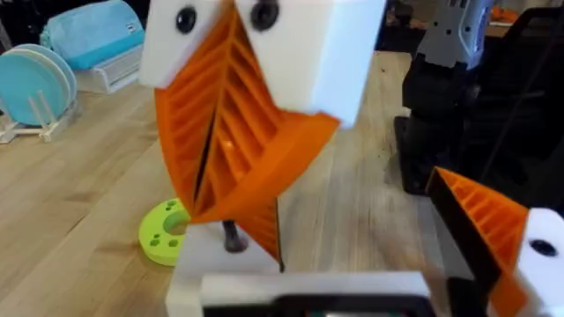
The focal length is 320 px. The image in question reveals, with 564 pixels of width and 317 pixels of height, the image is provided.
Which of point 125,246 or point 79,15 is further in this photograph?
point 79,15

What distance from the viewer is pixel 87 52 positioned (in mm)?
622

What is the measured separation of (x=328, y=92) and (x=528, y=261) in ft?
0.286

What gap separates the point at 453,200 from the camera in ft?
0.465

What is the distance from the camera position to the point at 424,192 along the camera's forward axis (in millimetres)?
416

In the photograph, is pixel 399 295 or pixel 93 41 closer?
pixel 399 295

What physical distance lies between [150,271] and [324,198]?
0.218m

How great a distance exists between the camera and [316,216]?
1.274 ft

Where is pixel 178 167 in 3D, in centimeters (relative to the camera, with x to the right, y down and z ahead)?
(-4.4, 0.3, 14.0)

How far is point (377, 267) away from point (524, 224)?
0.225 m

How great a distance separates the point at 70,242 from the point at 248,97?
0.339 m

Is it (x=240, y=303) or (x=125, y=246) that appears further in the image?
(x=125, y=246)

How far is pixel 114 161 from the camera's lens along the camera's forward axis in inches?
18.67

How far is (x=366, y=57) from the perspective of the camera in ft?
0.370

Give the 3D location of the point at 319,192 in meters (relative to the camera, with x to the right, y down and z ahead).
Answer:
(0.053, 0.040, 0.422)

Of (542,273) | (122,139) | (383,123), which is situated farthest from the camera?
(383,123)

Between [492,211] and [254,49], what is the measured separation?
11.5 centimetres

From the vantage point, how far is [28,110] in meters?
0.524

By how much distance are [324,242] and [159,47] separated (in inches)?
10.84

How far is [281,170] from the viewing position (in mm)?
117

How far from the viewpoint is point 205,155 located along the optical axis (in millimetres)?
133

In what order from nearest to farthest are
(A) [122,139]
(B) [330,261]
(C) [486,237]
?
(C) [486,237], (B) [330,261], (A) [122,139]

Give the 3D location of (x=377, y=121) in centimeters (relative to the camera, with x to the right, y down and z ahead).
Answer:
(17.6, -7.1, 57.5)
